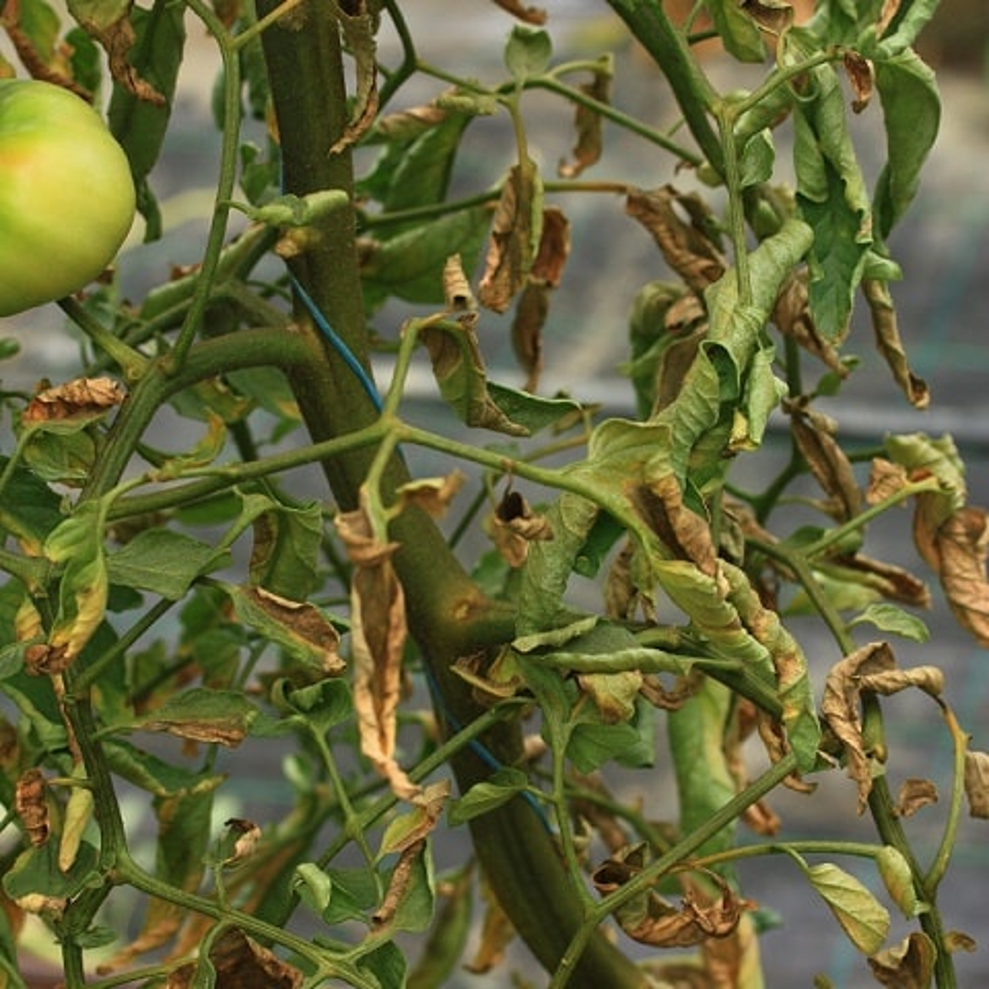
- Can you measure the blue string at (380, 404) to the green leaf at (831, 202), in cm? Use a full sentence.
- In the real scene, the blue string at (380, 404) and the green leaf at (831, 202) are separated by 16.6 centimetres, point to point.
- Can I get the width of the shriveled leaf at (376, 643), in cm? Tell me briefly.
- The width of the shriveled leaf at (376, 643) is 1.4 centimetres.
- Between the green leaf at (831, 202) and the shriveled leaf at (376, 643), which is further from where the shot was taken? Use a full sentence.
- Between the green leaf at (831, 202) and the shriveled leaf at (376, 643), the one that lies farther from the camera is the green leaf.
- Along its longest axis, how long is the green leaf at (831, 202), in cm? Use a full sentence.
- Lengthwise, the green leaf at (831, 202) comes in at around 8.6 centimetres.
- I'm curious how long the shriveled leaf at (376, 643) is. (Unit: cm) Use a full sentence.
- The longest measurement of the shriveled leaf at (376, 643) is around 8.2 centimetres.
